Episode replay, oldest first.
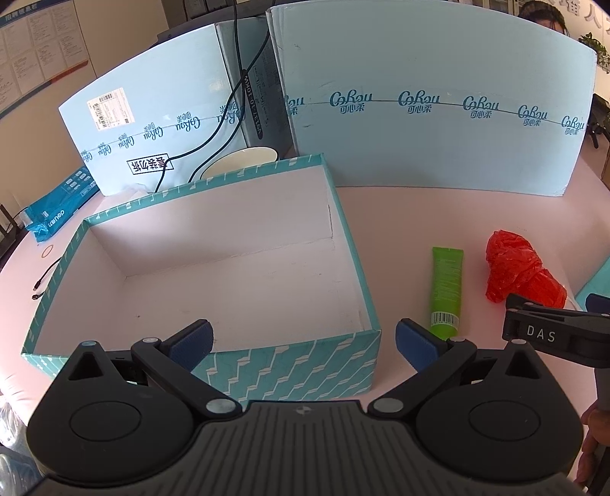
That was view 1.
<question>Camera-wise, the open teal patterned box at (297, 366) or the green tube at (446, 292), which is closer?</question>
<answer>The open teal patterned box</answer>
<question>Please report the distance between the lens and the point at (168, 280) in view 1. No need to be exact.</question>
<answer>About 33 cm</answer>
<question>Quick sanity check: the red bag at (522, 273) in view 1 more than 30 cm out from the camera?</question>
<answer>Nope</answer>
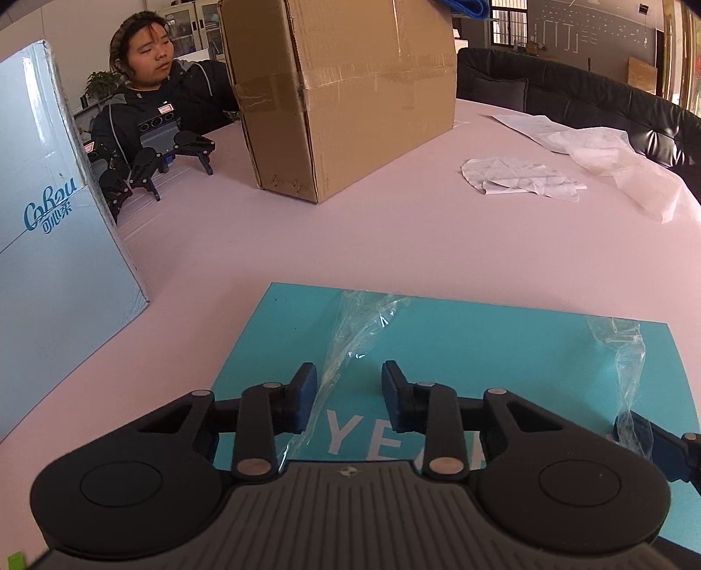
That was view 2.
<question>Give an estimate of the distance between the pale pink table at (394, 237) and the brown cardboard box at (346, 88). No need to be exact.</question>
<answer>About 18 cm</answer>
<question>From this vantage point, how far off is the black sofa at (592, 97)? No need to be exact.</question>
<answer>About 116 cm</answer>
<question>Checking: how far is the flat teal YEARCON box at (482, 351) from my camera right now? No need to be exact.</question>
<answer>About 17 cm</answer>
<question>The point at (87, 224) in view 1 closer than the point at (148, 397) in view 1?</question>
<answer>Nope</answer>
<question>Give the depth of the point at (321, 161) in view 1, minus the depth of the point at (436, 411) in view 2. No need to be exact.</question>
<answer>17 cm</answer>
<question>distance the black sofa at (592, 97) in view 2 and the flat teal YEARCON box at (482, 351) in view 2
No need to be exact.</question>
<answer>About 193 cm</answer>
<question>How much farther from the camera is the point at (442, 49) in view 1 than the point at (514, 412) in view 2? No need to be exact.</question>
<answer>15 cm</answer>
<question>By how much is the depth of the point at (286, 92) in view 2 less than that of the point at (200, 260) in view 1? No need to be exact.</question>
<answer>6 cm</answer>
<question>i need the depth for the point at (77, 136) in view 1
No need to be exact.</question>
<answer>About 43 cm</answer>
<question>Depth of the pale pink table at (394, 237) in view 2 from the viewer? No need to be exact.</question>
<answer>About 31 cm</answer>
